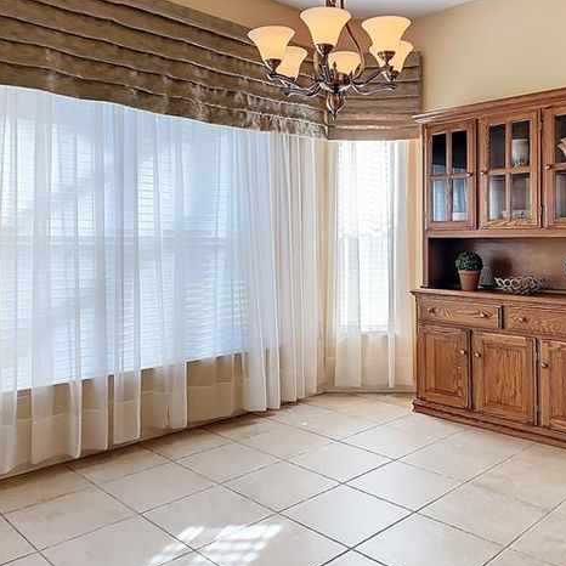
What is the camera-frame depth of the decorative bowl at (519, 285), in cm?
360.2
